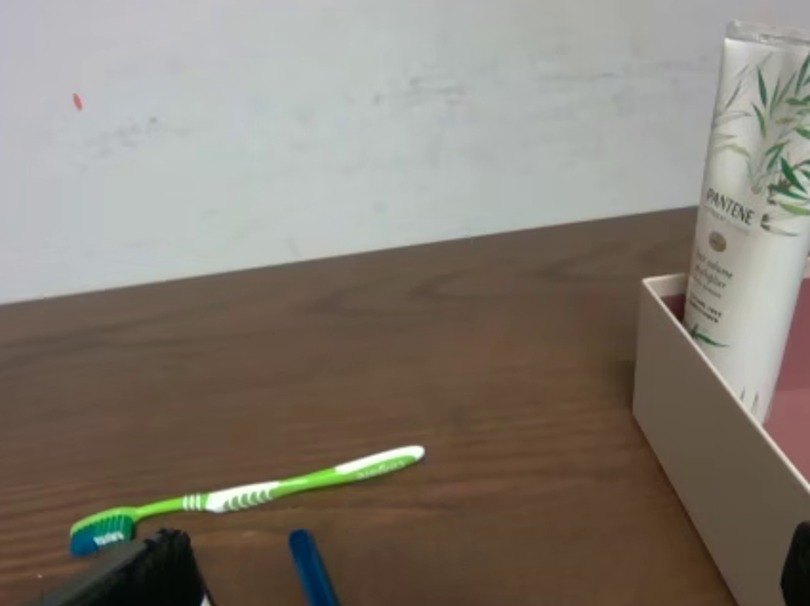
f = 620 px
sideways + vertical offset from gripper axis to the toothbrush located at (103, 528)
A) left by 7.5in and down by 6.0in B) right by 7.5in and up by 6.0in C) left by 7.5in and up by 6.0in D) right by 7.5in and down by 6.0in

A

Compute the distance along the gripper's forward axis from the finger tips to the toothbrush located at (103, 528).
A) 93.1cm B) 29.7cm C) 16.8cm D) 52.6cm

C

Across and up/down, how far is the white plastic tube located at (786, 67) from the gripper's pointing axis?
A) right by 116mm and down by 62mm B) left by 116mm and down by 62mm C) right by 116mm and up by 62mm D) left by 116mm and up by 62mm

C

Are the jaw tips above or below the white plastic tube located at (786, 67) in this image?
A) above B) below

B

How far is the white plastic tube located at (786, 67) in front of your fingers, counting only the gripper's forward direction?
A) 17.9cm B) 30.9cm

A

